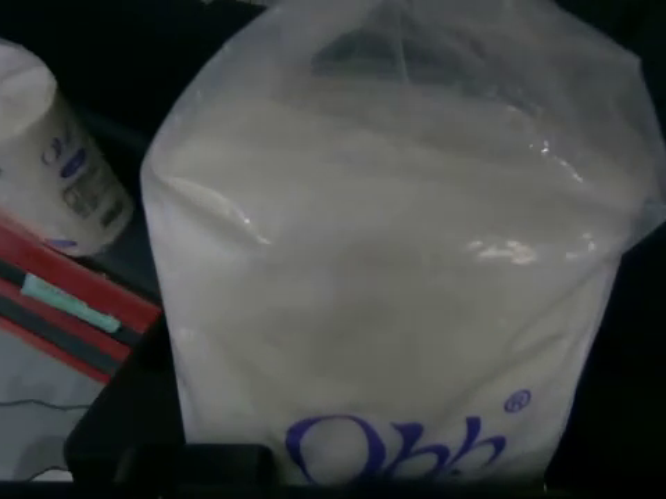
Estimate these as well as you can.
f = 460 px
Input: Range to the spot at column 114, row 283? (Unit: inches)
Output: 15.2 in.
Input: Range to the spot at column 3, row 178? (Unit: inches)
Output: 11.1 in.
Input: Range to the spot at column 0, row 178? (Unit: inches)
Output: 11.0 in.
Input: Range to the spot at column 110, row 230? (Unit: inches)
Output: 15.2 in.
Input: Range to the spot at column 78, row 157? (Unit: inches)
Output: 12.3 in.
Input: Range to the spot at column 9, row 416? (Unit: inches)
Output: 44.3 in.
